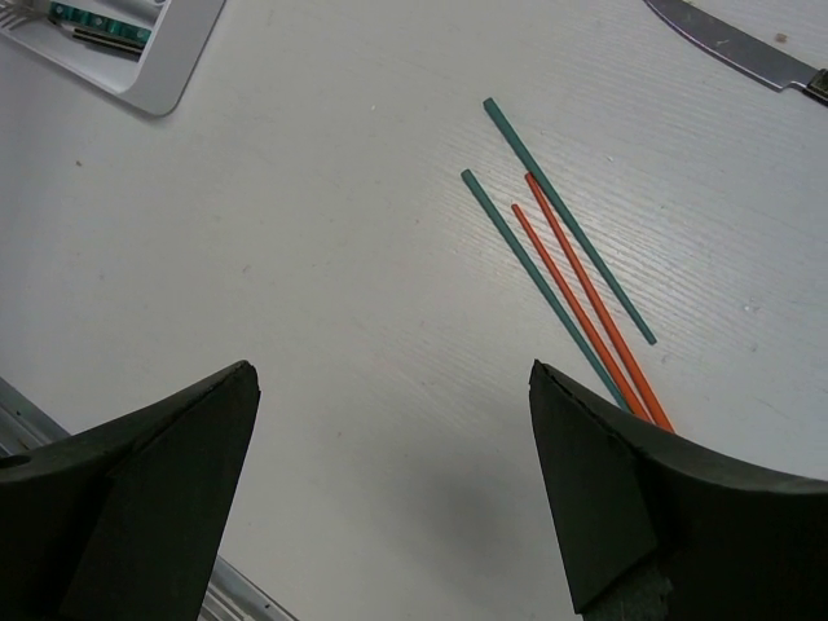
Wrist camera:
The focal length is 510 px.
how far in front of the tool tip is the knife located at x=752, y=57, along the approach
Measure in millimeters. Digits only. 223
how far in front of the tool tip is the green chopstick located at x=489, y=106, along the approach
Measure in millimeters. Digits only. 238
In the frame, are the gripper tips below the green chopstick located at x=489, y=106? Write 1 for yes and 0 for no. 1
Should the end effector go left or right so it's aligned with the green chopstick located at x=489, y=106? right
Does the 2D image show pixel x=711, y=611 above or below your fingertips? below
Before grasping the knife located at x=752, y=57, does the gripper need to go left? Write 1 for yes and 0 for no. 0
